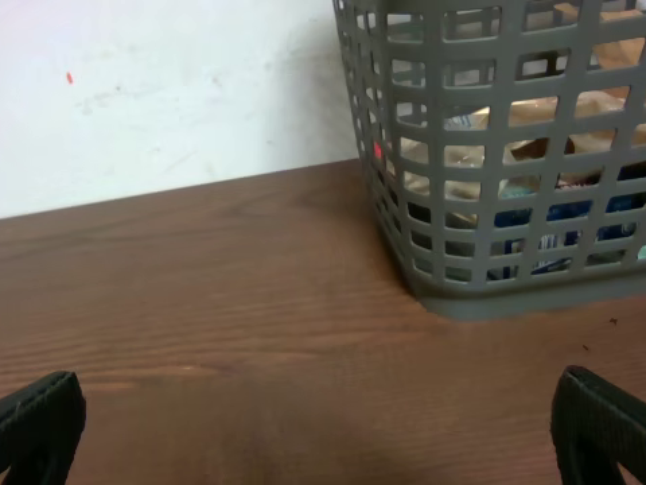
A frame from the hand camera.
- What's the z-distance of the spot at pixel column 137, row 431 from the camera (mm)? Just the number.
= 282
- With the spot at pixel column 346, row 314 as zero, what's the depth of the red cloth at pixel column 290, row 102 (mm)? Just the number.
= Not visible.
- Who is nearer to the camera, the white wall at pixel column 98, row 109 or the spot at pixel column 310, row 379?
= spot at pixel column 310, row 379
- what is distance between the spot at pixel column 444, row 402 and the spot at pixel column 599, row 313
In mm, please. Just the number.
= 146
